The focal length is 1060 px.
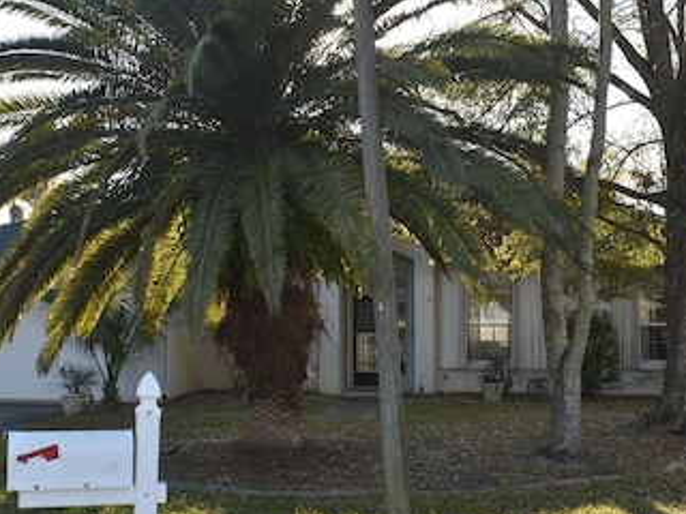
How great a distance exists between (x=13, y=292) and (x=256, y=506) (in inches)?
131

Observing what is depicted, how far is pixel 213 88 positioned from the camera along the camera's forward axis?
10038 mm

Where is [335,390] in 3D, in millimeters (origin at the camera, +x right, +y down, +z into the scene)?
(-148, 2546, 20149)

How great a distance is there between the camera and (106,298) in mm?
11983

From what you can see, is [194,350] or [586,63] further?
[194,350]

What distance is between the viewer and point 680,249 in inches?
531

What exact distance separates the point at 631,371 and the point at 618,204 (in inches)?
262

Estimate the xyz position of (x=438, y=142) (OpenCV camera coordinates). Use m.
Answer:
(0.81, -0.98, 9.02)

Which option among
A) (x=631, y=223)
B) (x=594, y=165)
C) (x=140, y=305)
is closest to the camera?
(x=140, y=305)

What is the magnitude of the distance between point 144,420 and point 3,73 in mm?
7008

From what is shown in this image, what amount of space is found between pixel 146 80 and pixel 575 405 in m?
5.74

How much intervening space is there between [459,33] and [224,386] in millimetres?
13455

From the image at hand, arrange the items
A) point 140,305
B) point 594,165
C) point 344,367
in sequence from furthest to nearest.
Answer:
point 344,367 > point 594,165 > point 140,305

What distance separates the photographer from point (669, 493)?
950cm

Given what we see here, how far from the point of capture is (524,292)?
2033 centimetres

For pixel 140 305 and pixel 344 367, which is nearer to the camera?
pixel 140 305

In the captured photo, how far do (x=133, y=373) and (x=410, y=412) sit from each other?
500 centimetres

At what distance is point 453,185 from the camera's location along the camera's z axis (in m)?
9.31

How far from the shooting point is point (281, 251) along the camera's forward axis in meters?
8.85

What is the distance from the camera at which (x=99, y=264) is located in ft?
36.9

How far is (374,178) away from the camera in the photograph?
8069 mm

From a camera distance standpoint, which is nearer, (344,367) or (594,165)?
(594,165)

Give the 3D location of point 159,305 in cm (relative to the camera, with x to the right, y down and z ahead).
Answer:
(-212, 56, 1217)
